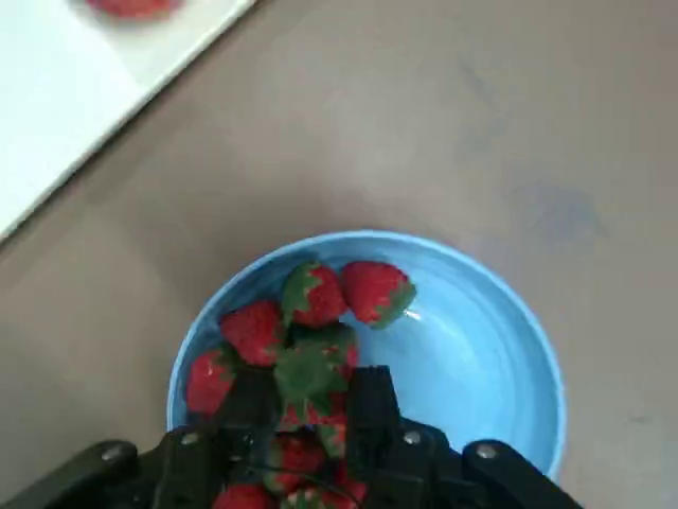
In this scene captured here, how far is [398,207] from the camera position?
0.700 ft

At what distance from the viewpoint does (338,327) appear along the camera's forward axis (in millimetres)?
200

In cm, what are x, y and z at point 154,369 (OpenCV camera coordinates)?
(-10.5, 6.2, 22.7)

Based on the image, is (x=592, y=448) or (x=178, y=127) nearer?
(x=178, y=127)

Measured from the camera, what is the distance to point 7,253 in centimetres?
21.8

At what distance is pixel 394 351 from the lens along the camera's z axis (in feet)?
0.720

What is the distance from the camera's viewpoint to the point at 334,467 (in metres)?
0.214

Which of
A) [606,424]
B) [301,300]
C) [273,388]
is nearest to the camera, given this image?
[273,388]

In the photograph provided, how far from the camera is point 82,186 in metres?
0.213

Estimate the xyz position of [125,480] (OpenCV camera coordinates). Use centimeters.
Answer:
(-4.9, 5.0, 9.1)

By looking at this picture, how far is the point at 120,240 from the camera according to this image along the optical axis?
217mm

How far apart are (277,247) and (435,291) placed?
0.086 meters

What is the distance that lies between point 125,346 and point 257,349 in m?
0.088

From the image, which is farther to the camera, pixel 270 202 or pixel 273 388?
pixel 270 202

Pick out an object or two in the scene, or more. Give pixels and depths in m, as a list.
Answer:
- leafy-topped strawberry [308,371]: 0.142 m
- blue bowl [483,361]: 0.219 m

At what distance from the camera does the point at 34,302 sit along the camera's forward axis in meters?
0.222

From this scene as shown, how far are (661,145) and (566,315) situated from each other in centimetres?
9.8

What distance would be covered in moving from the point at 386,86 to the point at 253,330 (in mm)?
136
